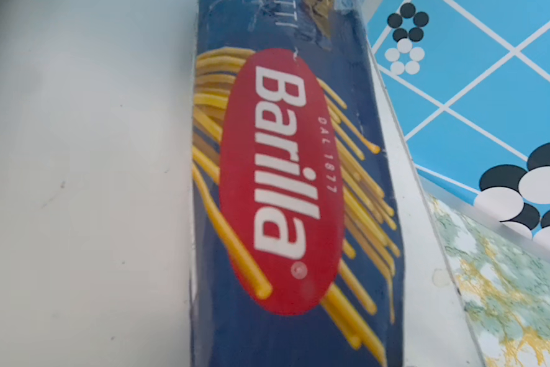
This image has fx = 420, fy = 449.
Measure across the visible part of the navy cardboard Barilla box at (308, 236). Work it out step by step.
Actual size ~ 4.9 cm
Edges: (196, 241), (399, 233)
Apparent size = sqrt((399 - 196)**2 + (241 - 233)**2) = 203 px
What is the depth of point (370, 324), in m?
0.089
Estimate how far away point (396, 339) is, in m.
0.091
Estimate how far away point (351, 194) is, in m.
0.105
